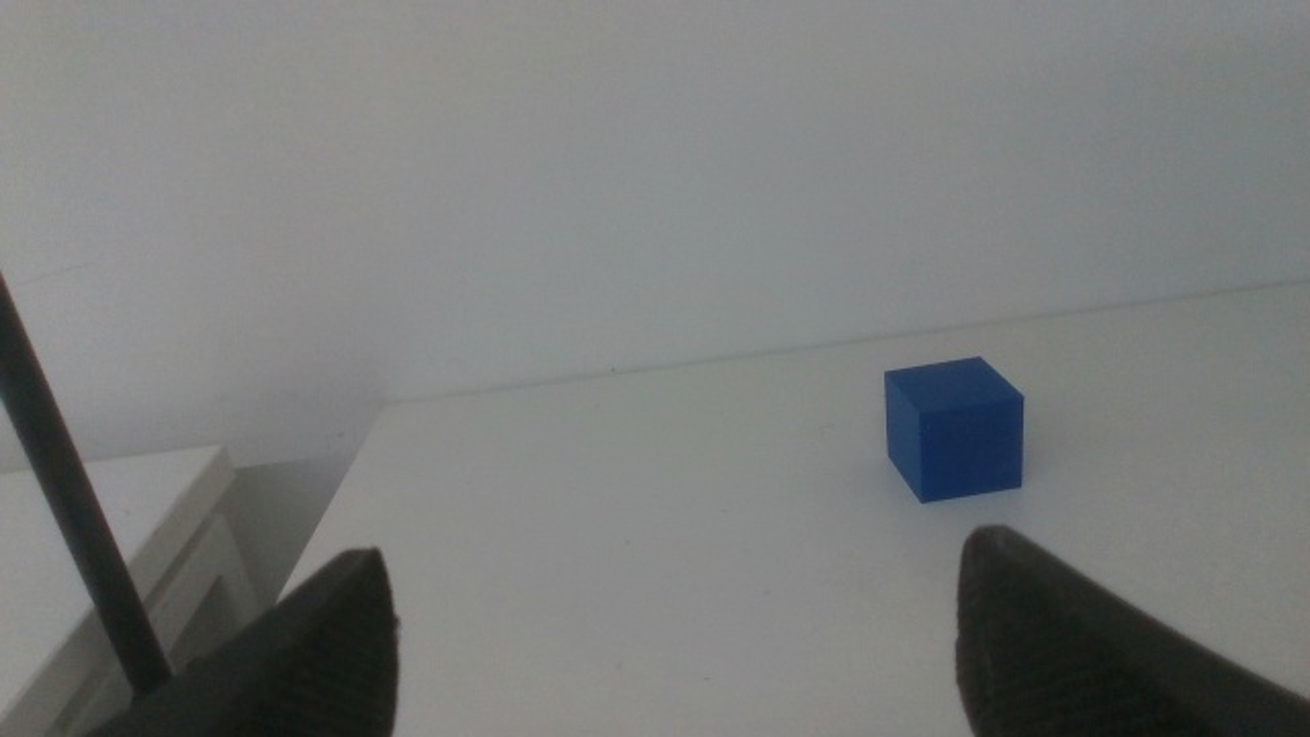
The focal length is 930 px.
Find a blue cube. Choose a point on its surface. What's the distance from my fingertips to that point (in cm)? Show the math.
Where the fingertips would meet: pixel (684, 609), depth ~ 11.9 cm
Blue cube: pixel (952, 400), depth ~ 42.8 cm
Forward = object depth - fingertip depth = 42.8 - 11.9 = 30.9 cm
Right of the fingertips ~ 13.4 cm
Down from the fingertips ~ -1.6 cm
Total distance = sqrt(forward**2 + right**2 + down**2) = sqrt(30.9**2 + 13.4**2 + (-1.6)**2) = 33.7 cm
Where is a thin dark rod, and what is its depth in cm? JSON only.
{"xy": [29, 398], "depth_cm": 36.2}
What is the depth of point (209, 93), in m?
0.549
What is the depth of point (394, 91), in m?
0.553
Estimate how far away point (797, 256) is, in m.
0.604
